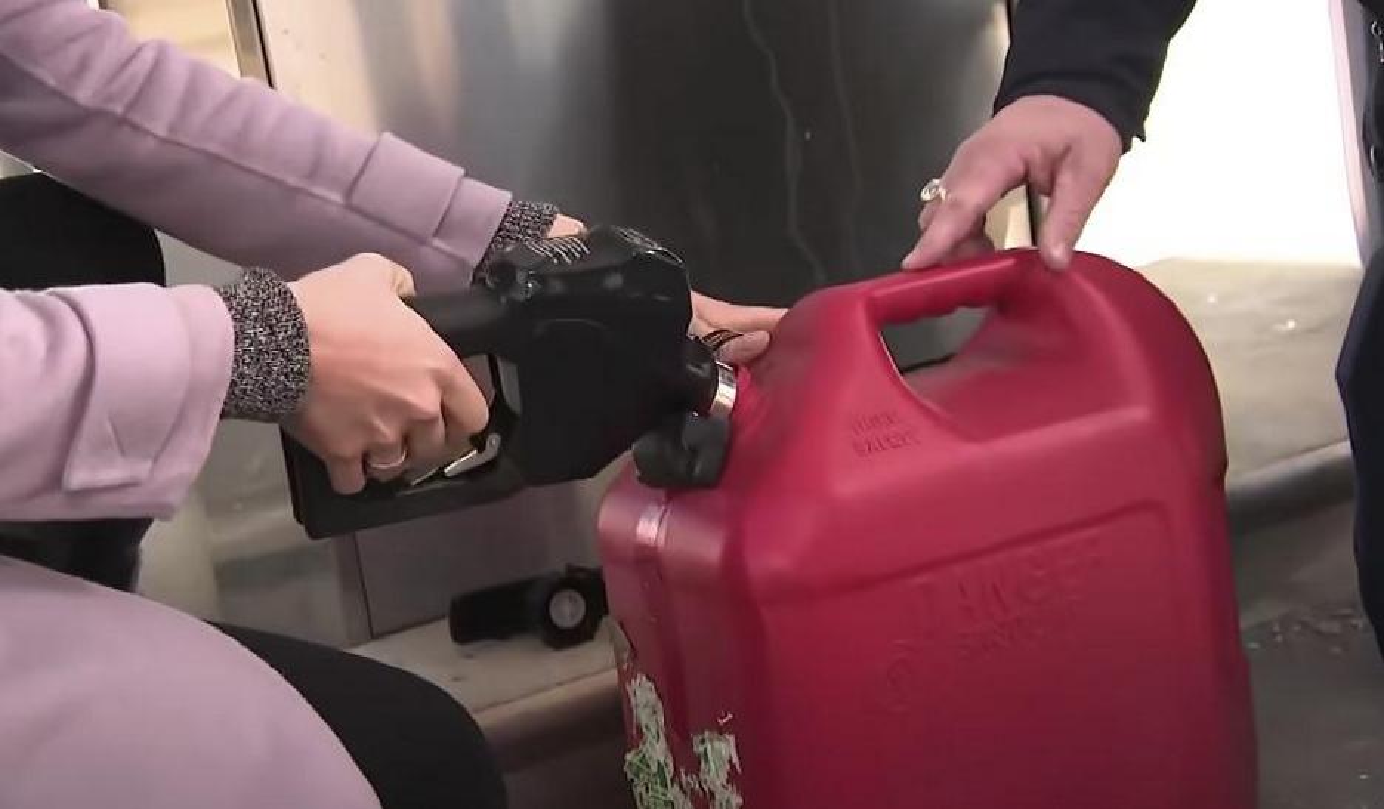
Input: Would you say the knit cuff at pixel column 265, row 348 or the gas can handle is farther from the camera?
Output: The gas can handle is further away.
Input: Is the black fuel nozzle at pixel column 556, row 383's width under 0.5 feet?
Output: yes
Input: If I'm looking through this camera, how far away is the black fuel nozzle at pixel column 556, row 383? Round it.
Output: It's roughly 4 feet from the lens.
